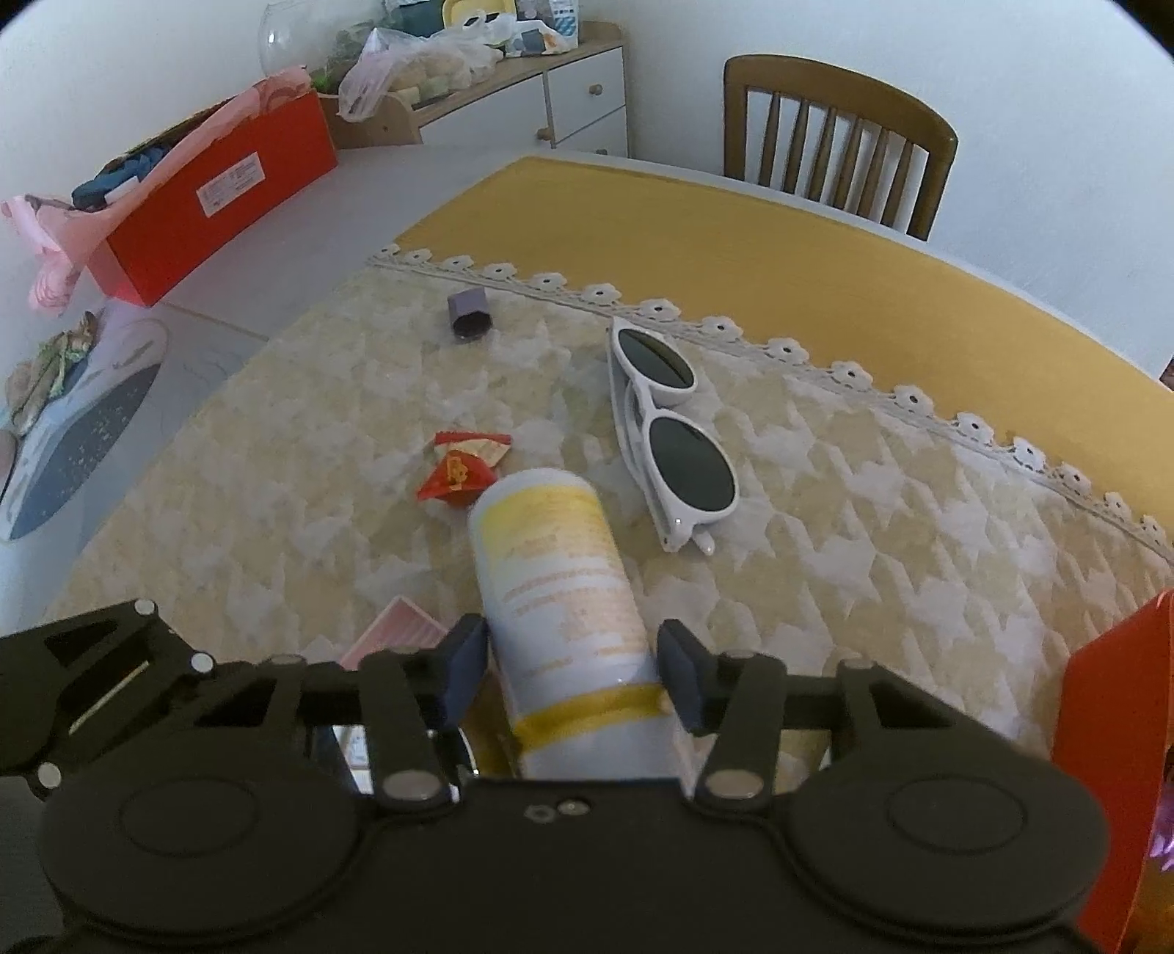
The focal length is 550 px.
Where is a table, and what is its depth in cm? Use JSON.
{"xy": [734, 241], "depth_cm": 30.7}
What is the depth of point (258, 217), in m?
0.443
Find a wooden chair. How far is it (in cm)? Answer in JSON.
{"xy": [844, 95], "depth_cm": 61.7}
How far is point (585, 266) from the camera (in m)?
0.302
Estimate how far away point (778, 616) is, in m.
0.178
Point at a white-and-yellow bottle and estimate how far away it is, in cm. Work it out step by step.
Location: (562, 580)
Edges: (492, 648), (640, 615)
Apparent size = √((640 - 492)² + (648 - 615)²) = 152 px
Actual size ≈ 3.8 cm
Distance from the camera = focal length × actual size / apparent size = 550 × 3.8 / 152 = 13.8 cm
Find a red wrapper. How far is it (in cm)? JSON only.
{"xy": [461, 469], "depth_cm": 19.7}
